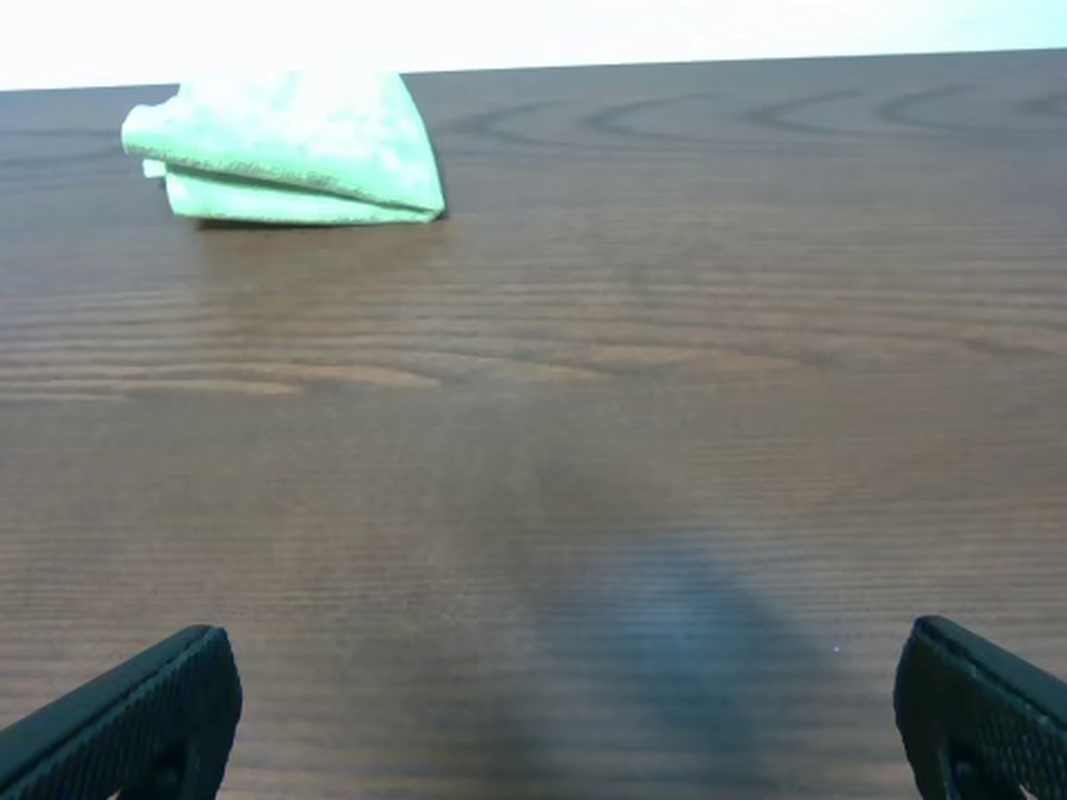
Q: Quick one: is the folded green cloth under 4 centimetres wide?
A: no
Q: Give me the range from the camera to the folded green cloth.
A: I'd estimate 37.8 centimetres.
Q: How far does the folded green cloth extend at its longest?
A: Maybe 15.3 centimetres.
